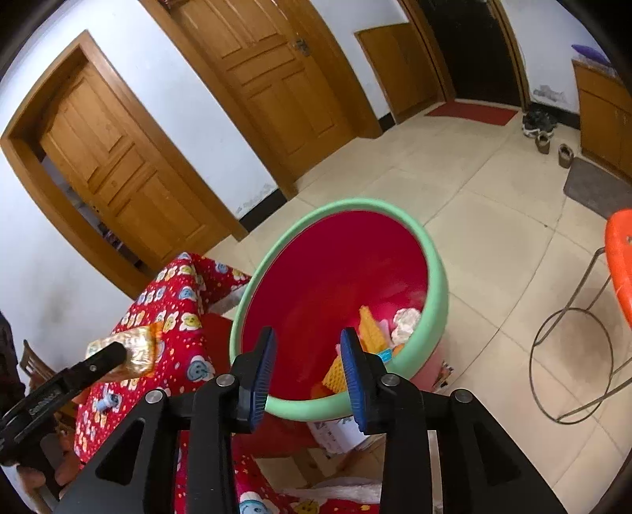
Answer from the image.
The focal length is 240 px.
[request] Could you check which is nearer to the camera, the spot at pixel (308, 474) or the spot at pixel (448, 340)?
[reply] The spot at pixel (308, 474) is nearer.
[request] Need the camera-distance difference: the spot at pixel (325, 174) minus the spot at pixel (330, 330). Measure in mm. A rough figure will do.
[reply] 1258mm more distance.
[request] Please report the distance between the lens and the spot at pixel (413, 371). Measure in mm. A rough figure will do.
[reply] Roughly 150mm from the viewpoint.
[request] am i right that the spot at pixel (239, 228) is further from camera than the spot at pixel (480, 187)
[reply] yes
